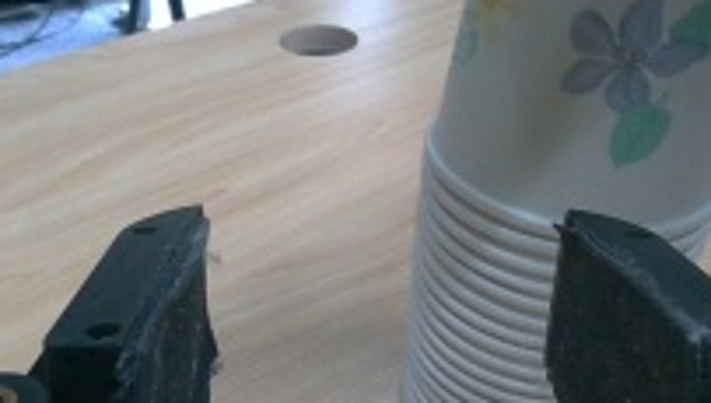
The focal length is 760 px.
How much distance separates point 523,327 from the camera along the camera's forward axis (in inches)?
7.20

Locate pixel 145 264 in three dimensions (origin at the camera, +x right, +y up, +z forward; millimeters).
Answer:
(-25, -7, 88)

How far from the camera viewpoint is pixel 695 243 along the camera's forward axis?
0.174 meters

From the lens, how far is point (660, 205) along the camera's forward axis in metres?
0.163

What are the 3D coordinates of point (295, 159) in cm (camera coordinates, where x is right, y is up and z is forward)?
(-2.9, 2.0, 36.7)

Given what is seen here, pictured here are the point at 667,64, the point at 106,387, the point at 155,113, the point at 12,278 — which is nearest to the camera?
the point at 106,387

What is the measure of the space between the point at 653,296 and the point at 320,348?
0.189m

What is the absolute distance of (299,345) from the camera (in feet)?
0.869

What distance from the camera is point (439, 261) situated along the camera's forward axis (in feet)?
0.637

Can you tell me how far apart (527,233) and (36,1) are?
2.261 metres

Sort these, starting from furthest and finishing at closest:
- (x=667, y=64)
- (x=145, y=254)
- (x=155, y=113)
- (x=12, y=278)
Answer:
(x=155, y=113) → (x=12, y=278) → (x=667, y=64) → (x=145, y=254)

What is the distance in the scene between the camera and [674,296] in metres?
0.083

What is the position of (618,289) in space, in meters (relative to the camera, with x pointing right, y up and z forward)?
(0.031, -0.010, 0.091)

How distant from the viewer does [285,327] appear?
27.2cm

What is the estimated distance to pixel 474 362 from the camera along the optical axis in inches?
7.75

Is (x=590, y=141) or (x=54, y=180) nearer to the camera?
(x=590, y=141)

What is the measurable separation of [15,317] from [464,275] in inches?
6.94

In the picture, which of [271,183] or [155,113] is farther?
[155,113]

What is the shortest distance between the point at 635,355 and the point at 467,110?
0.305ft

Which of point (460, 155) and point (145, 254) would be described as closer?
point (145, 254)

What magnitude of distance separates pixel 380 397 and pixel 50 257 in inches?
5.85

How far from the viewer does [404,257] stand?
30.7 centimetres
